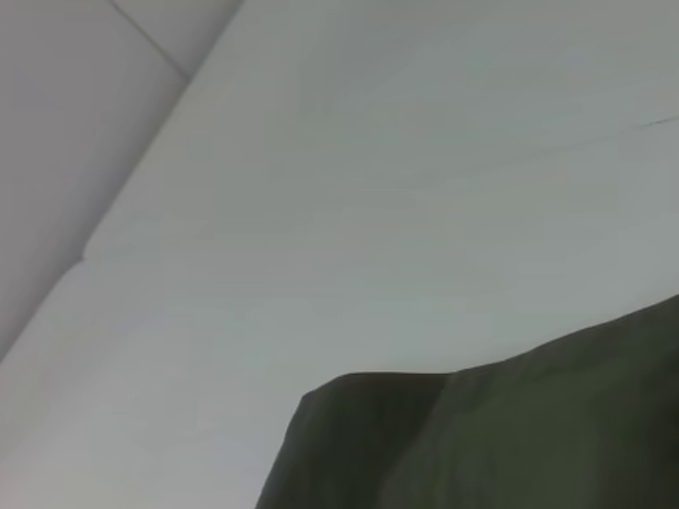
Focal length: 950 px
Which is the far one, the point at <49, 257> or the point at <389, 10>? Answer: the point at <49, 257>
Could you estimate how far the point at <70, 145> is from the camera? Answer: ~87.9 centimeters
depth from camera for the point at <123, 174> Answer: ~91.0 centimeters
How far away does the point at <572, 73> sit from the point where this was shot? Answer: ~47.6 centimeters
The point at <123, 174> to the point at <572, 73>, how far? Answer: ~53.8 centimeters
distance from camera to the point at <385, 265>? Answer: ~47.8 centimeters
